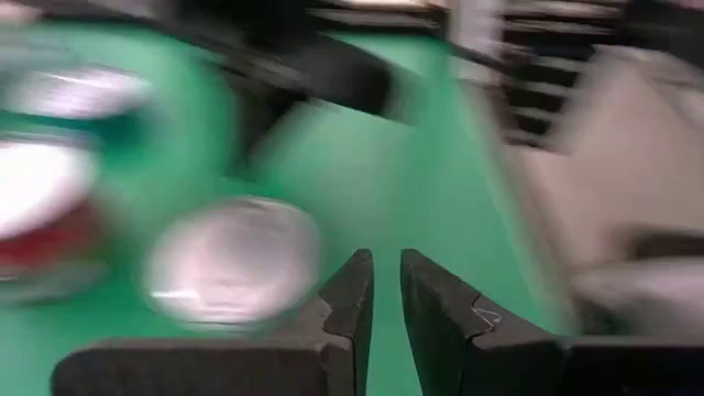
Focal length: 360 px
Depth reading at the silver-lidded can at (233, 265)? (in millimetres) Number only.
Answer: 225
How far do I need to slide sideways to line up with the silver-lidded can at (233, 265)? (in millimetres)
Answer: left 87
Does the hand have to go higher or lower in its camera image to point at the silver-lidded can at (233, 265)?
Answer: down
